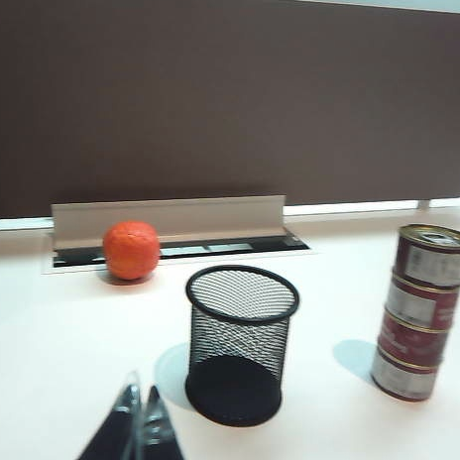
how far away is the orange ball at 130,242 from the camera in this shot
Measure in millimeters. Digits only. 526
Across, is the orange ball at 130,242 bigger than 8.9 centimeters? No.
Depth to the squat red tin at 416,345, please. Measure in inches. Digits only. 14.5
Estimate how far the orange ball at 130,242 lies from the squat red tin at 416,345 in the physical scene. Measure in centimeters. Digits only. 30.7
